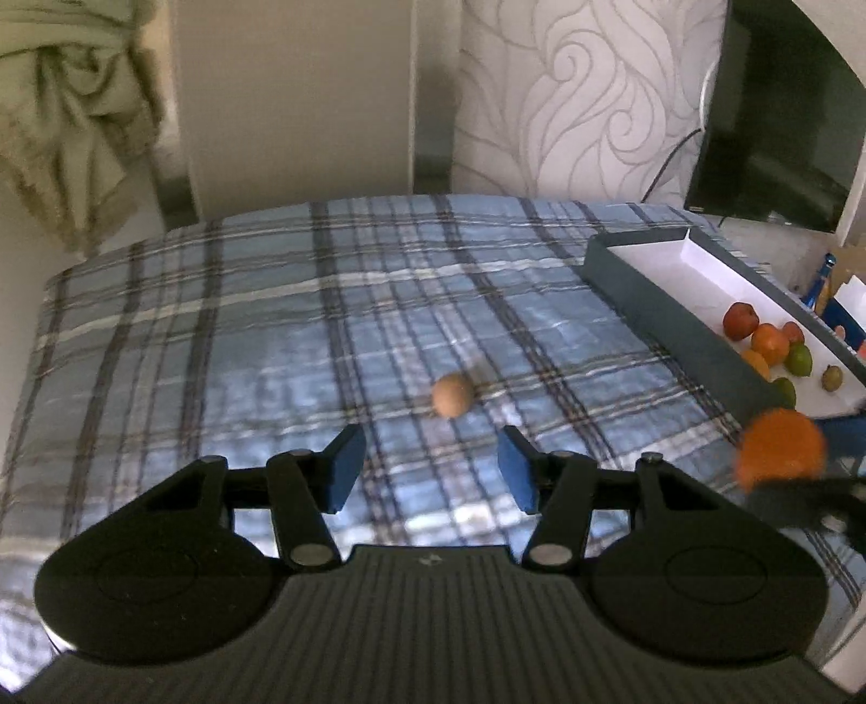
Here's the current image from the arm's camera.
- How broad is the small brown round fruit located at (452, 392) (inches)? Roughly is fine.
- 1 inch
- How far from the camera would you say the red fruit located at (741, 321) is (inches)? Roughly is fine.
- 11 inches
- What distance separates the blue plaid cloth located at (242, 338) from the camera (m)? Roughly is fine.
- 0.28 metres
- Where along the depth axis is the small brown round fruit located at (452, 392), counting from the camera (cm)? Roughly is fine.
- 23 centimetres
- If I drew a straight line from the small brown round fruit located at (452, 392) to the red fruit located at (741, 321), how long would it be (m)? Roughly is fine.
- 0.26 metres
